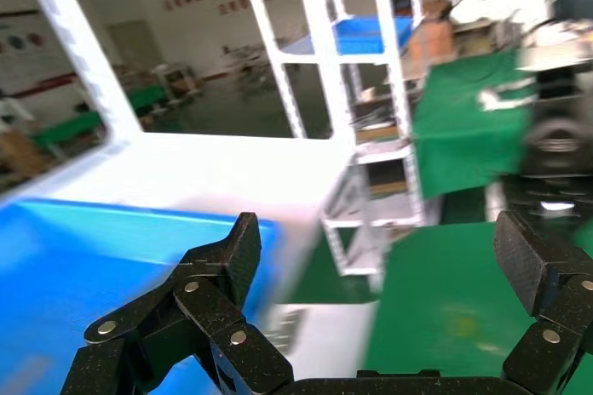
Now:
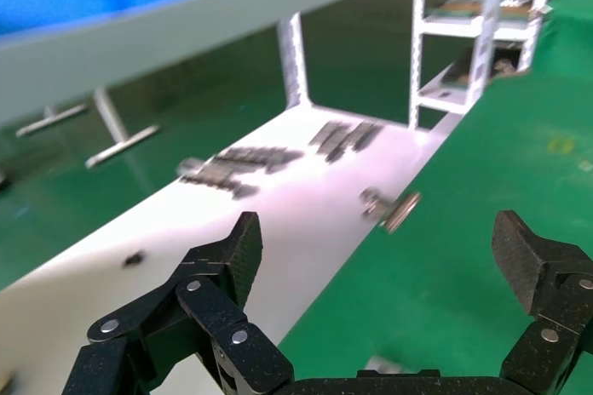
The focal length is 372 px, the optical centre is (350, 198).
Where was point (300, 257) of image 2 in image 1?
out of view
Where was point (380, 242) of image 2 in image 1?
out of view
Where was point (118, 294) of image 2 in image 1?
out of view
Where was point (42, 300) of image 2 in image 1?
out of view
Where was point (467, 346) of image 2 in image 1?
out of view
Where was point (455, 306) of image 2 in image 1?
out of view
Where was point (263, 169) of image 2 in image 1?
hidden
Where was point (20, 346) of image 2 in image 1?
out of view
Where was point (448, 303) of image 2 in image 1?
out of view
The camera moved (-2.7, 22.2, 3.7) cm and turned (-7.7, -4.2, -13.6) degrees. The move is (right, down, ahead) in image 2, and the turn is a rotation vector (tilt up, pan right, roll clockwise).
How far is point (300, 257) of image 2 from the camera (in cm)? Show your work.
Same point in image 1: out of view, so can't triangulate
Depth by eye ≈ 57.6 cm
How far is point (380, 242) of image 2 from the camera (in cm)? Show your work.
Same point in image 1: out of view, so can't triangulate
Depth by eye ≈ 43.4 cm
